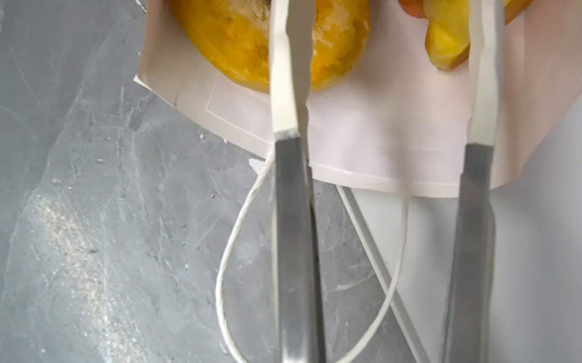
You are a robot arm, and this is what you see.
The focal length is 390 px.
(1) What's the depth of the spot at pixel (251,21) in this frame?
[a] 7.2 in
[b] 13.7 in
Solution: [a]
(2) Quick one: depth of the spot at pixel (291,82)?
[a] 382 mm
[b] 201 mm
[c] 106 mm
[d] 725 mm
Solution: [c]
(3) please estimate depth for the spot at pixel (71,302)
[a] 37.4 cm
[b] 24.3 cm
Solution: [b]
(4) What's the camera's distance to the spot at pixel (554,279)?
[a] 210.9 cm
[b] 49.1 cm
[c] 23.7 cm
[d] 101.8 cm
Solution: [c]
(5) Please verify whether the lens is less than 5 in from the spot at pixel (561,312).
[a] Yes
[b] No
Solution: [b]
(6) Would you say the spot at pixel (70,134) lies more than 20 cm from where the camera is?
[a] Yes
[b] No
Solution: [a]
